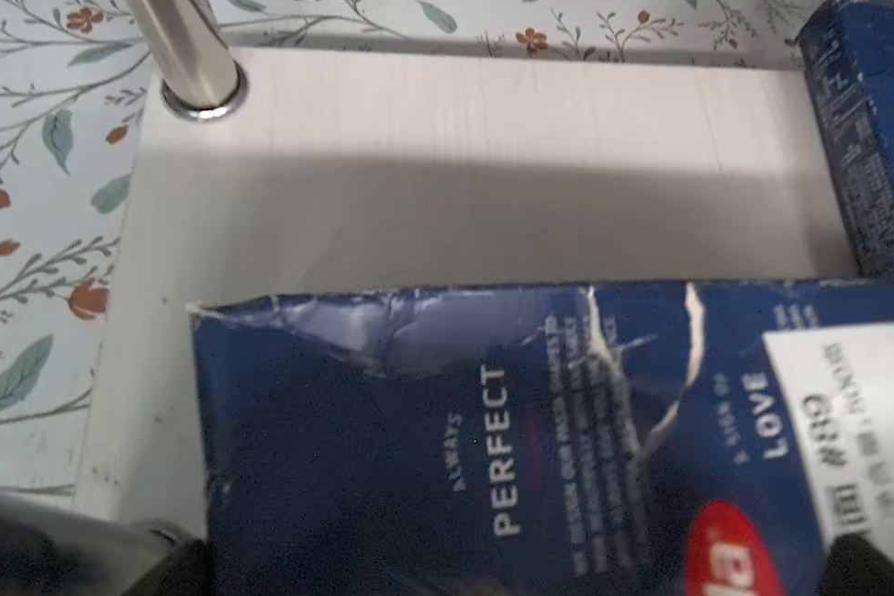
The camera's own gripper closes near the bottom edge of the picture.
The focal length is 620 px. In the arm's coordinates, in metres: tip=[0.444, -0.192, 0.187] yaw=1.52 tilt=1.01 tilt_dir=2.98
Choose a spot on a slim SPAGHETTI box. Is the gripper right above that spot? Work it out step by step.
Slim SPAGHETTI box: at (533, 500)
Where the gripper would land: (504, 580)
Error right in the picture ≈ 0.005 m
Error up in the picture ≈ 0.011 m
Picture right, in the arm's axes = (cos(yaw), sin(yaw)) = (cos(1.52), sin(1.52)) = (0.051, 0.999)
Picture up, in the arm's axes = (-sin(yaw), cos(yaw)) = (-0.999, 0.051)
Move = error right × picture right + error up × picture up = 0.005 × (0.051, 0.999) + 0.011 × (-0.999, 0.051) = (-0.011, 0.006) m
New position = tip + move = (0.444, -0.192) + (-0.011, 0.006) = (0.433, -0.186) m
Distance to move = √((-0.011)² + 0.006²) = 0.013 m
Lined up (within 0.02 m)? 0.013 < 0.02, so yes
